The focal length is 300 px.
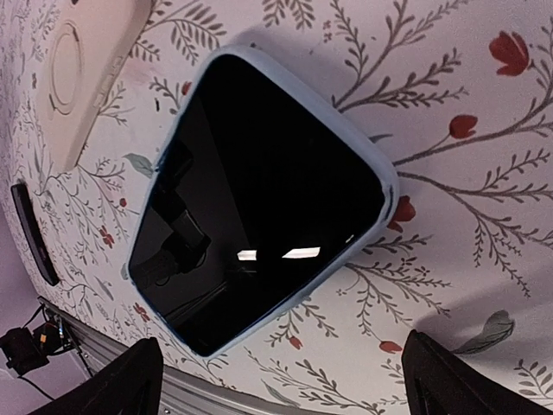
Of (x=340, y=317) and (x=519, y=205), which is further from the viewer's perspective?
(x=340, y=317)

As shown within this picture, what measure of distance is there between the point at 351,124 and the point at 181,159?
6.1cm

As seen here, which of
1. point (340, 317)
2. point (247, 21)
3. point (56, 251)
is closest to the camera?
point (247, 21)

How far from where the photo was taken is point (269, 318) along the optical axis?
109 millimetres

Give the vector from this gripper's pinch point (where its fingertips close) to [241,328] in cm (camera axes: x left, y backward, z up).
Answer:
(1.7, -2.7, -0.1)

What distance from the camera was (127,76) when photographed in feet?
0.40

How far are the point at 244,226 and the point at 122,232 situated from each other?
11.2 centimetres

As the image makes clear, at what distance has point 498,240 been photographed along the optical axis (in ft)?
0.23

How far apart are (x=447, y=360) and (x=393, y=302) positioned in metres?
0.03

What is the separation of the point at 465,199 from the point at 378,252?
0.03m

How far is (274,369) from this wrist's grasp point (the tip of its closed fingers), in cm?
5.9

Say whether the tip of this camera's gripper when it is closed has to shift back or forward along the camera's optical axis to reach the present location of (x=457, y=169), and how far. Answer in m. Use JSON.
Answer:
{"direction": "back", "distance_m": 0.023}

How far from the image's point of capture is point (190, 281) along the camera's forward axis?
12.8 centimetres

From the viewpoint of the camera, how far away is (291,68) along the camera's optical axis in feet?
0.28

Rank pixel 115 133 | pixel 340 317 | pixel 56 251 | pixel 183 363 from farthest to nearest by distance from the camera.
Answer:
pixel 56 251
pixel 183 363
pixel 115 133
pixel 340 317

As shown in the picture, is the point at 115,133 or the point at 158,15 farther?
the point at 115,133

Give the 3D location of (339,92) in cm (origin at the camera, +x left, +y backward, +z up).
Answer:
(-1.8, -8.0, 3.3)

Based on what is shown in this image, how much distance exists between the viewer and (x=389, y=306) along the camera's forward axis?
96mm

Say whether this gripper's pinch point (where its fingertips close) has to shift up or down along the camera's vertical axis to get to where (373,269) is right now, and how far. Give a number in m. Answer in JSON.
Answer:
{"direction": "up", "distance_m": 0.031}

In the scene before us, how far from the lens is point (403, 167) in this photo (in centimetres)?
7.8

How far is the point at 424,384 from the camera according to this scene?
0.261 ft

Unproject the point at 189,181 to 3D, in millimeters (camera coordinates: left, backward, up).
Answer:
(33, -105, 9)

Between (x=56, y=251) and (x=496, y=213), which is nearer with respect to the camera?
(x=496, y=213)

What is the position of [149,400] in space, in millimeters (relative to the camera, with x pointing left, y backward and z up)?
(46, -84, -70)

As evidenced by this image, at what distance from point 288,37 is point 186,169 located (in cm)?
5.8

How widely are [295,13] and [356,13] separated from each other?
0.062 feet

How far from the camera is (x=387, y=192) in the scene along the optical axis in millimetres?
73
